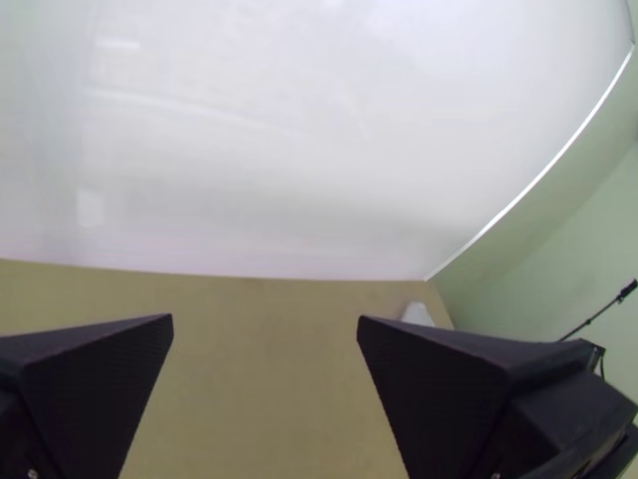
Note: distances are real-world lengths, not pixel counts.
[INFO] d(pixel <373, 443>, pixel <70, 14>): 82.1 cm
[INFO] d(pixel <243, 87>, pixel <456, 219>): 79.2 cm
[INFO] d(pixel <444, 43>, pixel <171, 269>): 74.4 cm
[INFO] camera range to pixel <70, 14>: 21.2 cm
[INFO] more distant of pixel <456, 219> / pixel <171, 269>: Pixel <456, 219>
